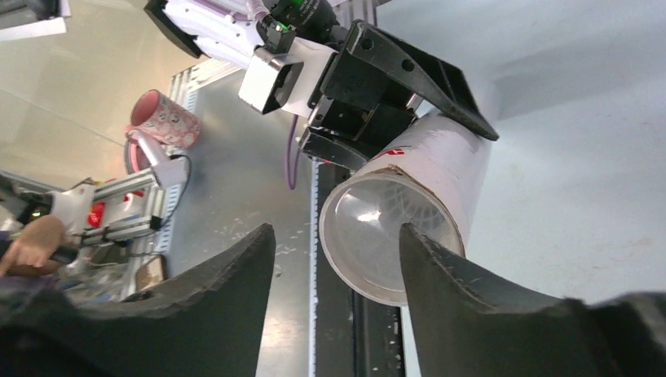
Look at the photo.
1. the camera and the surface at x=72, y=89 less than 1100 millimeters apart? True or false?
false
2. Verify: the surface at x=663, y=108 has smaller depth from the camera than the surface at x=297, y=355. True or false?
true
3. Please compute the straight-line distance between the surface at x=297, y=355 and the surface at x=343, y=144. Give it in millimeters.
I'd say 343 millimeters.
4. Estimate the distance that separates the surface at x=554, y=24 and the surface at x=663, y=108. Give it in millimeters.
~181 millimeters
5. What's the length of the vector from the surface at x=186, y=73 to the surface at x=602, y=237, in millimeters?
948 millimeters
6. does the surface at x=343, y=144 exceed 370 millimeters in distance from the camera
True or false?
false
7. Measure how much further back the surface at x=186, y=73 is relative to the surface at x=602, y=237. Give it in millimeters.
556 millimeters farther.
